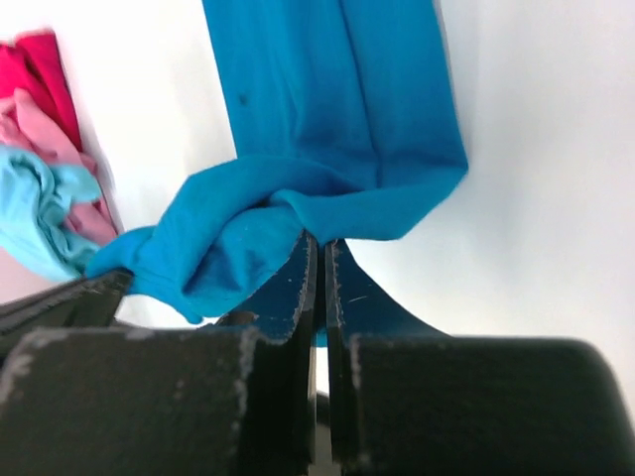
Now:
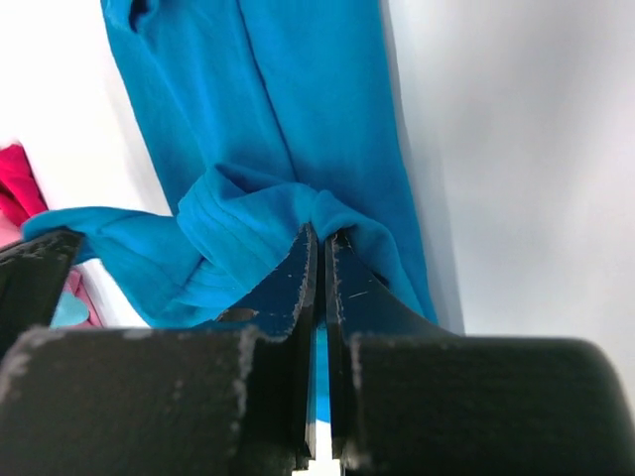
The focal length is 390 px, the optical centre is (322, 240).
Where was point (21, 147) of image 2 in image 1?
[53, 35]
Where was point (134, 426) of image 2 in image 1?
on the gripper
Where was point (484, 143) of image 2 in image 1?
out of view
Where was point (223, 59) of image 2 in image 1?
out of view
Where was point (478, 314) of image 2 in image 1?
[451, 31]
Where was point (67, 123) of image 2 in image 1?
out of view
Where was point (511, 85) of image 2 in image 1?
out of view
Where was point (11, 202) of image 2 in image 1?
[41, 87]
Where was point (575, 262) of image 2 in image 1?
out of view
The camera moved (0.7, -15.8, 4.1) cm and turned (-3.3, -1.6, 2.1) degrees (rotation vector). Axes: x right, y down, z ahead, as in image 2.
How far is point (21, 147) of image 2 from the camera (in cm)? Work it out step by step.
Same point in image 1: (53, 35)
Lens distortion: small
Without the rotation = (53, 35) rotated by (3.3, 1.6, -2.1) degrees = (53, 20)
Disparity in y = 20 - 147 = -127 px
Pixels from centre = 20 - 240 = -220 px
Depth = (focal length × move down - pixels from centre × move ahead) / disparity = (390 × (-15.8) - (-220) × 4.1) / (-127) = (-6162 - (-902)) / (-127) = -5260 / (-127) = 41.4 cm
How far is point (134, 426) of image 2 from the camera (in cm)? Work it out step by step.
Same point in image 1: it moves with the camera, so can't triangulate
Estimated depth ≈ 3.5 cm
